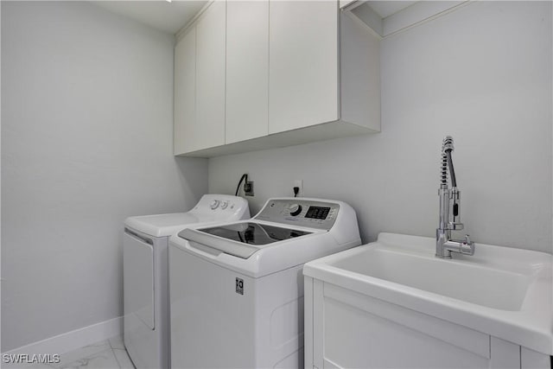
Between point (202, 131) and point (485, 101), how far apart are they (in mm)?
1651

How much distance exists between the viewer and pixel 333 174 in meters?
1.55

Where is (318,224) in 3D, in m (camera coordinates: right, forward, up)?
(0.21, 1.33, -0.20)

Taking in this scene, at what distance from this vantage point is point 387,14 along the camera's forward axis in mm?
1339

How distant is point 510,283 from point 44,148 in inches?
102

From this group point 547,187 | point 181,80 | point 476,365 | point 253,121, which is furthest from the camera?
point 181,80

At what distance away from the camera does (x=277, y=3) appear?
132 centimetres

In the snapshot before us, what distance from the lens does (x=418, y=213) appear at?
4.04 feet

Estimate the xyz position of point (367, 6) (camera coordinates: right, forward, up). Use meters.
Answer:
(0.44, 1.25, 0.86)

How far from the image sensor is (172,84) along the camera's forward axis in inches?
92.4

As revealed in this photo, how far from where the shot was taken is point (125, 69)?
82.7 inches

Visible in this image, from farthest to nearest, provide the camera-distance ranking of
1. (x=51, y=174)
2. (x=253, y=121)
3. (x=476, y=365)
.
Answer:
(x=51, y=174), (x=253, y=121), (x=476, y=365)

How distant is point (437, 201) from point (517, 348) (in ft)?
2.39

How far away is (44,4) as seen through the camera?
5.78 feet

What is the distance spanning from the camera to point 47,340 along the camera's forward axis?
1777 millimetres

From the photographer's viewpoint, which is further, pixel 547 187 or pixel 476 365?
pixel 547 187

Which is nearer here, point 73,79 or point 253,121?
point 253,121

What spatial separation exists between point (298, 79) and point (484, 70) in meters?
0.76

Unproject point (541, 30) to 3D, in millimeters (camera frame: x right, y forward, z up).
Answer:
(965, 948, 560)

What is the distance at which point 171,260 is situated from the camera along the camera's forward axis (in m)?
1.33

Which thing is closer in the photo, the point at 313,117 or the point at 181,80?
the point at 313,117

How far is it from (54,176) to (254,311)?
181cm

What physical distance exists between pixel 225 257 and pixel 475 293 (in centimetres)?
93
